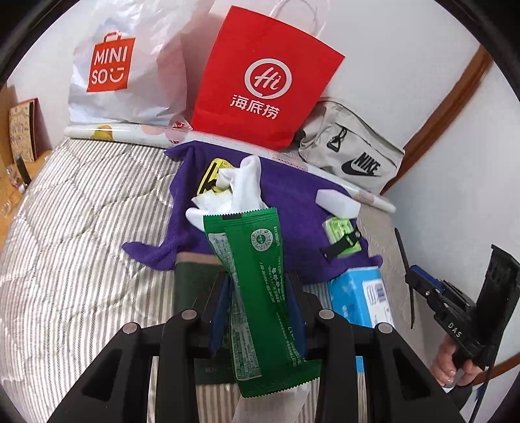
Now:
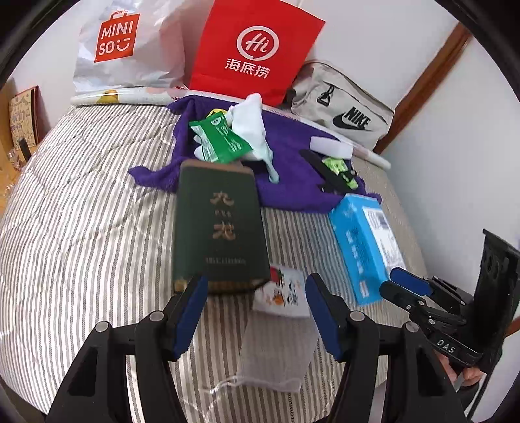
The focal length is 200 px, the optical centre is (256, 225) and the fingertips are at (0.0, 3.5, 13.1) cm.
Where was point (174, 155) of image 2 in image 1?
[171, 225]
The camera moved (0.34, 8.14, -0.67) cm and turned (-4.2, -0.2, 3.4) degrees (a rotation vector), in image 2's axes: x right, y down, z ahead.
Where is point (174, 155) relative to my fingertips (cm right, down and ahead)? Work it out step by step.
Match in image 1: (171, 225)
Lens distortion: too large to triangulate
Depth by eye ≈ 21.0 cm
Right of the camera ≈ -9.6 cm
Down from the camera ≈ -8.2 cm
From the fingertips = (right, down, depth) - fingertips = (-9.6, -8.2, 21.0) - (0.0, 3.5, 13.1) = (-9.6, -11.7, 7.9) cm
Would the fingertips close on that exact spot? no
